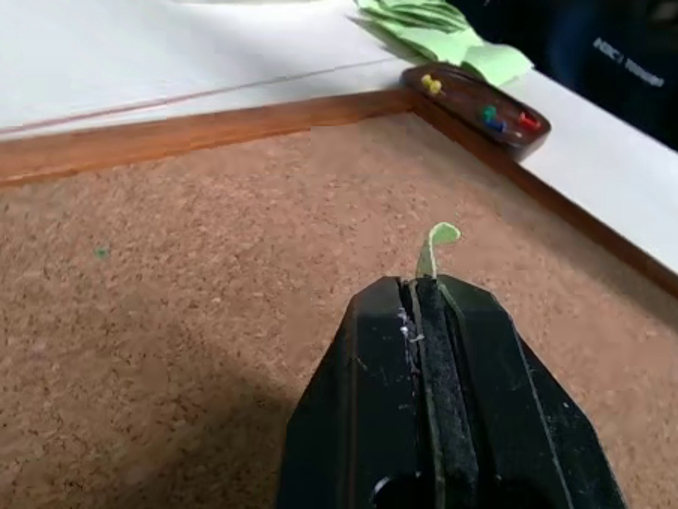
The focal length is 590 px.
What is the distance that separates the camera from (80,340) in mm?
131

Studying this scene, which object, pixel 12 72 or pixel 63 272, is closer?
pixel 63 272

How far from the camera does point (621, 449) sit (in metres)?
0.164

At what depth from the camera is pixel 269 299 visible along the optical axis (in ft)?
0.530

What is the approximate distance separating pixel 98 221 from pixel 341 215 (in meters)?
0.080

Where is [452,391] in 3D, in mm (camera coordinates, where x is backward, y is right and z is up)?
(-66, 13, -15)

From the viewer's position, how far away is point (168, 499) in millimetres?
111

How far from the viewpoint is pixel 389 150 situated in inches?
10.39

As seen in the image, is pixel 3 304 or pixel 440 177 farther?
pixel 440 177

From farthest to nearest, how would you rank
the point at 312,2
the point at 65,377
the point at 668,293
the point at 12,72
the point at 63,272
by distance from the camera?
the point at 312,2, the point at 668,293, the point at 12,72, the point at 63,272, the point at 65,377

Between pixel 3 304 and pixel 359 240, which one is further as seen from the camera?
pixel 359 240

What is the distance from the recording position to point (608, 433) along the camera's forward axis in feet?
0.550

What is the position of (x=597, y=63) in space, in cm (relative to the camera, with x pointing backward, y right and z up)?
(-69.5, 31.0, 22.9)

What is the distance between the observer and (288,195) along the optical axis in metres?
0.205

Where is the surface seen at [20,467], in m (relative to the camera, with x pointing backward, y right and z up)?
(-0.107, -0.057, -0.038)

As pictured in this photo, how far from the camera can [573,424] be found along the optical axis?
64 mm

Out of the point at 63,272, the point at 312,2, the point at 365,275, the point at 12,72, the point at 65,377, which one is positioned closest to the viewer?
the point at 65,377

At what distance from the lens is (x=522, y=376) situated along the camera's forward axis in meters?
0.067

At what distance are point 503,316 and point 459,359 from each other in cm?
1.1

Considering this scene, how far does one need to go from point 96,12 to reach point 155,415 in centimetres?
24.1

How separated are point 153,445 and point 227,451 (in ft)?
0.048

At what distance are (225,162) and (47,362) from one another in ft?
0.333

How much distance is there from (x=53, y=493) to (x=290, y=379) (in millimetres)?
55
